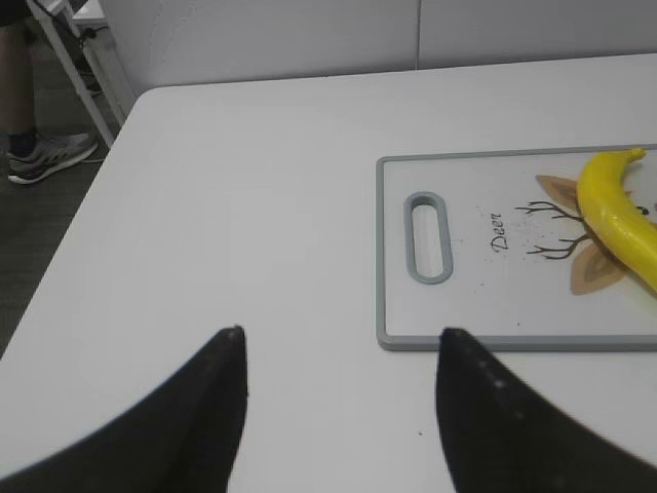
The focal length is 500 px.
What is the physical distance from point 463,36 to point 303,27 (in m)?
0.20

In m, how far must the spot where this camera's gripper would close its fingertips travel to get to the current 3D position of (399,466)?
0.27

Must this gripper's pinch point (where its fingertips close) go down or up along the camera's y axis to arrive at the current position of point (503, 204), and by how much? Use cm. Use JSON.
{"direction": "up", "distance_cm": 5.6}

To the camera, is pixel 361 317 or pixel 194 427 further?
pixel 361 317

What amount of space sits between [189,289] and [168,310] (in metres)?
0.03

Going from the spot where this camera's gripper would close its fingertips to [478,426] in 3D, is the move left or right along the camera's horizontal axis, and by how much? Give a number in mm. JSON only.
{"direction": "right", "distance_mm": 24}

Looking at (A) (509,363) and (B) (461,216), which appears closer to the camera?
(A) (509,363)

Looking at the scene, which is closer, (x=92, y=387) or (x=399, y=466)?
(x=399, y=466)

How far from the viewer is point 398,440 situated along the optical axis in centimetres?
36.1

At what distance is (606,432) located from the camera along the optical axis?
1.142ft

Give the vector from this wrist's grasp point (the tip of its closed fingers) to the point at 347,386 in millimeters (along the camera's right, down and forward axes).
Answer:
(10, 89, 270)

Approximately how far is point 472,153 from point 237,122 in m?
0.29

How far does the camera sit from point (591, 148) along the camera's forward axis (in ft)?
1.73

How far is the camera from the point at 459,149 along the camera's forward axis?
0.56 meters

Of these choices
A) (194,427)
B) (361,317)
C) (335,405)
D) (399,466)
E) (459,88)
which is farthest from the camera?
(459,88)

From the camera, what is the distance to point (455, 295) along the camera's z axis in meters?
0.43

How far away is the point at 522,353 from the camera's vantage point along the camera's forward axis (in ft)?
1.30

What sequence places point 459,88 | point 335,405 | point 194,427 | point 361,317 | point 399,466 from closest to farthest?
point 194,427
point 399,466
point 335,405
point 361,317
point 459,88

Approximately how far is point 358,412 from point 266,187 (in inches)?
10.59

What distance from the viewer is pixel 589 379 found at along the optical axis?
1.233 feet

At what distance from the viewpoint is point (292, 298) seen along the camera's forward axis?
1.478ft

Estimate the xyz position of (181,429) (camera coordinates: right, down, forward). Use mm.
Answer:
(-23, 30, 77)

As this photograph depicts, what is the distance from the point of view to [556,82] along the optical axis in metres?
0.62

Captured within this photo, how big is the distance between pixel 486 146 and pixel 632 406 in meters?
0.30

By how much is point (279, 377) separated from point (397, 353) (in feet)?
0.32

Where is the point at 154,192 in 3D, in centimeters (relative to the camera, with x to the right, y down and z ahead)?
(-19.9, -4.1, 56.8)

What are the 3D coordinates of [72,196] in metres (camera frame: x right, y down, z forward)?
(-0.829, -0.104, 1.624)
